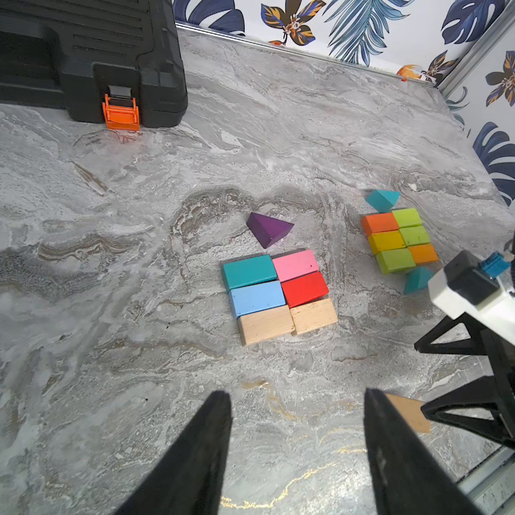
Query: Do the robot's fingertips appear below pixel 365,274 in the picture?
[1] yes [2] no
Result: [1]
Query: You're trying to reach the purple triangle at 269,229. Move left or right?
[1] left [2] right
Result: [1]
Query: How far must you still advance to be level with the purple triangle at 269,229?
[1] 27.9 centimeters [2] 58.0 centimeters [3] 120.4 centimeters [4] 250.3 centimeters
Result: [1]
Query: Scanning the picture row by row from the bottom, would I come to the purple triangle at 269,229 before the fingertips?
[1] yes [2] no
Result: [2]
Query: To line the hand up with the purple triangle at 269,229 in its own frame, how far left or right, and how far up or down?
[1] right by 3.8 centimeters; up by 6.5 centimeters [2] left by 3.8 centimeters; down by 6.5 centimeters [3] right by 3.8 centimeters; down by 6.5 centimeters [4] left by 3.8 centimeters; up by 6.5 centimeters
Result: [2]
